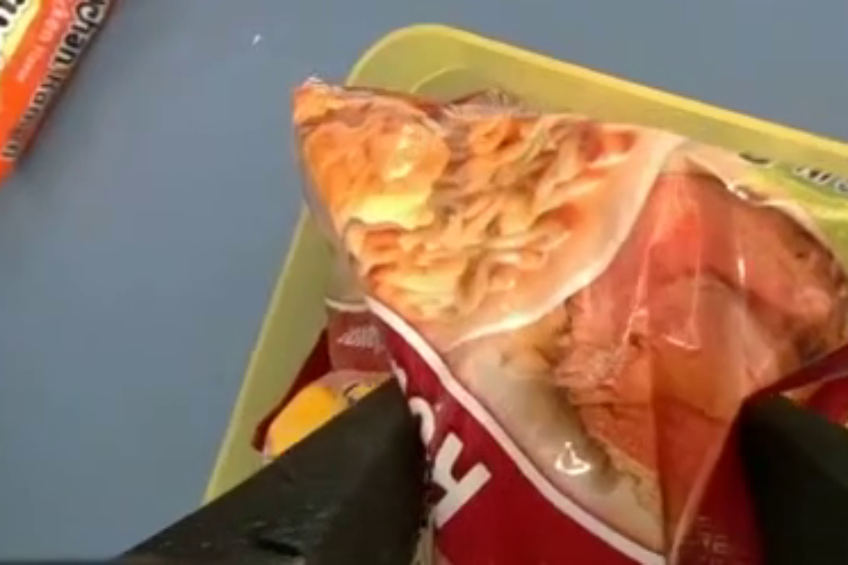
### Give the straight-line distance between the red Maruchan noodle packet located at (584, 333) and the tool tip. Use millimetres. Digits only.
31

